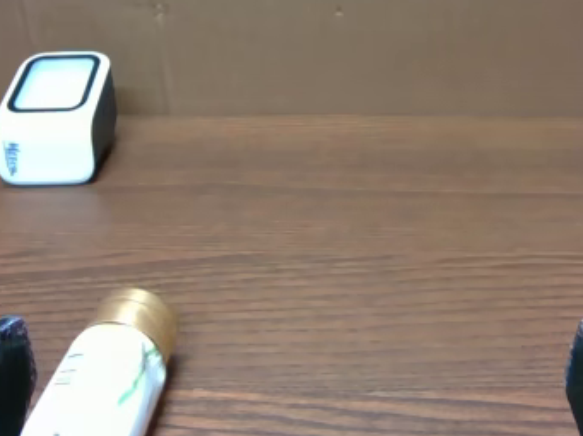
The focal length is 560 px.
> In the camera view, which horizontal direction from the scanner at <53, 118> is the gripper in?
Right.
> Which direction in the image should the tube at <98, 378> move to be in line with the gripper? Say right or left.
Right.
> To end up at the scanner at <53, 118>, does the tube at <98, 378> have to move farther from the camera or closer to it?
Farther.
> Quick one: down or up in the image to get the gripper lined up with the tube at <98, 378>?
Down.
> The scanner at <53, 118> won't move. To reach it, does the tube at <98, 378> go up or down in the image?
Up.
